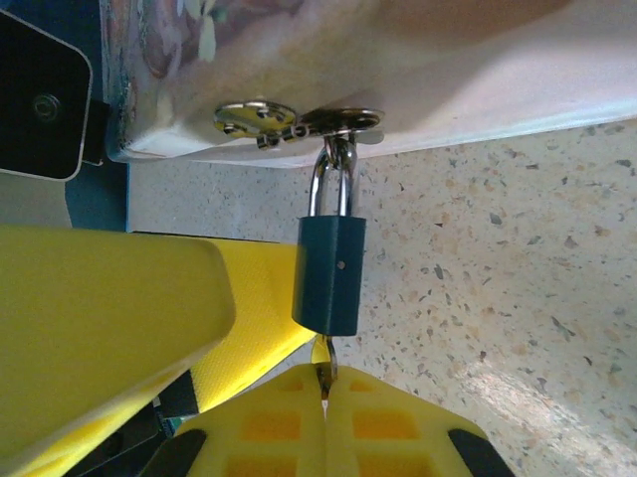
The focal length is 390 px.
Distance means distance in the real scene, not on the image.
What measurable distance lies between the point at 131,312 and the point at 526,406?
10.8 centimetres

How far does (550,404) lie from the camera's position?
0.104 metres

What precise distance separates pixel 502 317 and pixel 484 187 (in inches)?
1.54

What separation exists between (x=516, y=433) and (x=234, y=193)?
8.23 inches

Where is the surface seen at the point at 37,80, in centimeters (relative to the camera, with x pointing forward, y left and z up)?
(11.3, 8.3, 4.7)

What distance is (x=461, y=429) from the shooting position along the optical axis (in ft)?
0.208

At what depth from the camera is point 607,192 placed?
0.300ft

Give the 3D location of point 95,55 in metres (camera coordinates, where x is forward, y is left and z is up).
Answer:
(0.543, 0.317, 0.265)

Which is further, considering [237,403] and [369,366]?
[369,366]

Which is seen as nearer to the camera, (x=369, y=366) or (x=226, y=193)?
(x=369, y=366)

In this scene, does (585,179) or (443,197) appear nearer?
(585,179)

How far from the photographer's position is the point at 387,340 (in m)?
0.152

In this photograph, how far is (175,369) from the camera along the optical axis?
5.4 cm

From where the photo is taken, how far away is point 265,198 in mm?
228

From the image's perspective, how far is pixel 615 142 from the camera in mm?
90

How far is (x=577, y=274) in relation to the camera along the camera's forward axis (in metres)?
0.097

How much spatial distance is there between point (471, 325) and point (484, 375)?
0.60 inches

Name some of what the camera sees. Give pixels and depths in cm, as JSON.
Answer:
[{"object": "padlock", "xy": [329, 274], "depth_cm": 8.5}, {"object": "key", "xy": [323, 379], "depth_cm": 8.3}]
